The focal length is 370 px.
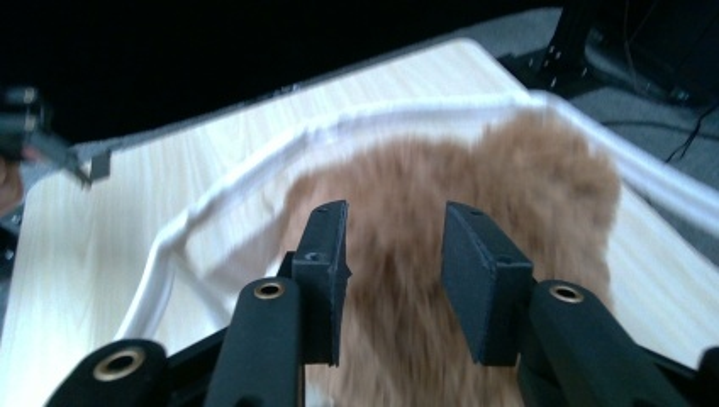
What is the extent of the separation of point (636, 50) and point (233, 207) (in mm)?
1582

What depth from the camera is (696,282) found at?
30.5 cm

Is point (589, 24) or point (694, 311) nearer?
point (694, 311)

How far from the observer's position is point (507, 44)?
1562mm

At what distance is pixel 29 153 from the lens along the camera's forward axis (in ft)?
0.771

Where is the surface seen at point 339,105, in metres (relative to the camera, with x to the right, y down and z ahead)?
(-0.024, -0.124, 0.468)

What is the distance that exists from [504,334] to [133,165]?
47.9cm

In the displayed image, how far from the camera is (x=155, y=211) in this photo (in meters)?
0.400

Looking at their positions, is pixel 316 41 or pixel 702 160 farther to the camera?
pixel 702 160

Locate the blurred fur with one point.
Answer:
[528, 170]

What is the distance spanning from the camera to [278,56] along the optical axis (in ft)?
2.480

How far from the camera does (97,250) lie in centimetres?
37.8

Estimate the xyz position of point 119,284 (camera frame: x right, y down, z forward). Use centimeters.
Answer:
(-23.2, 7.8, 35.4)

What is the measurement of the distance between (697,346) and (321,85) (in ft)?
1.505

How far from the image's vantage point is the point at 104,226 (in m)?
0.395

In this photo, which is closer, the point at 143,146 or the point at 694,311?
the point at 694,311

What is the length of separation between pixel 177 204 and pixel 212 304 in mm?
132

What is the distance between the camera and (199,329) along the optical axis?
322mm
